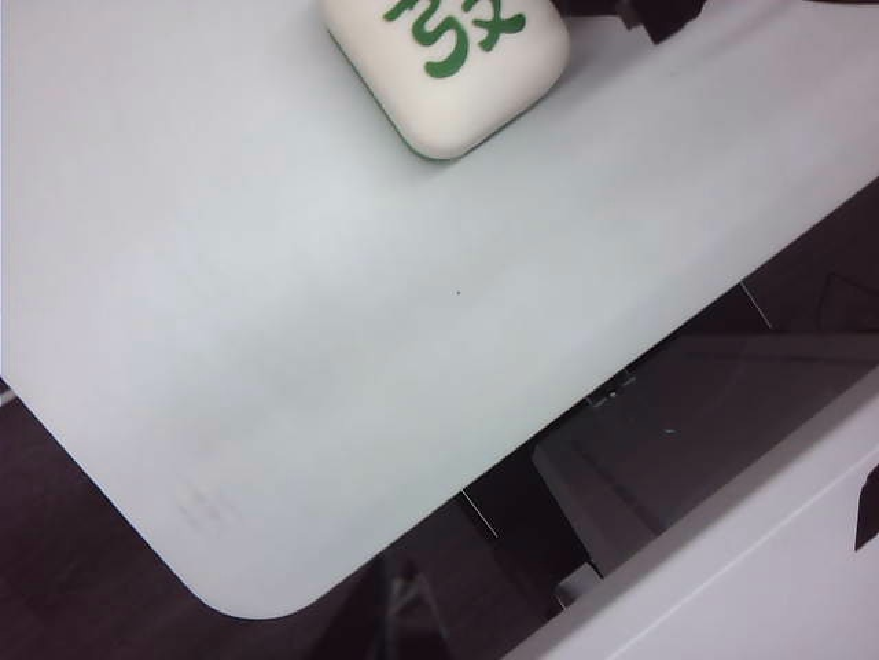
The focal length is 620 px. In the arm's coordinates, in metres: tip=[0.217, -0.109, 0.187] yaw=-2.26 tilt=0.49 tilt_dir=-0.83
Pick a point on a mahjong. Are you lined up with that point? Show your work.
Mahjong: at (447, 62)
Spot straight below the gripper: (399, 388)
Offset right in the image ≈ 0.017 m
Offset up in the image ≈ 0.152 m
Image right, in the arm's axes = (cos(yaw), sin(yaw)) = (cos(-2.26), sin(-2.26)) = (-0.636, -0.772)
Image up, in the arm's axes = (-sin(yaw), cos(yaw)) = (0.772, -0.636)
Move = offset right × image right + offset up × image up = 0.017 × (-0.636, -0.772) + 0.152 × (0.772, -0.636) = (0.107, -0.110) m
Goal = tip + move = (0.217, -0.109) + (0.107, -0.110) = (0.324, -0.219) m
Distance to move = √(0.107² + (-0.110)²) = 0.153 m
Lined up (within 0.02 m)? 0.153 ≥ 0.02, so no
